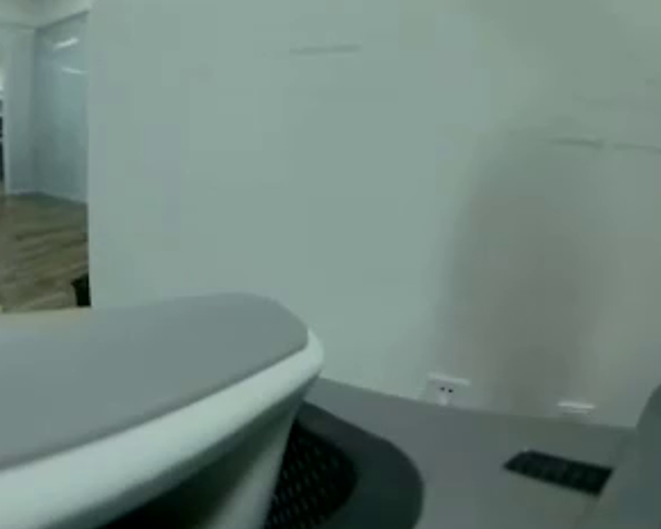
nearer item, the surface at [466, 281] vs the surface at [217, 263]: The surface at [466, 281]
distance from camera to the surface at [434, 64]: 23.0 inches
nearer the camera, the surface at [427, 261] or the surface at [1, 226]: The surface at [427, 261]
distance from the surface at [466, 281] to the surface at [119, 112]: 35.7 inches
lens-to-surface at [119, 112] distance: 28.8 inches
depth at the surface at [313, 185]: 27.4 inches
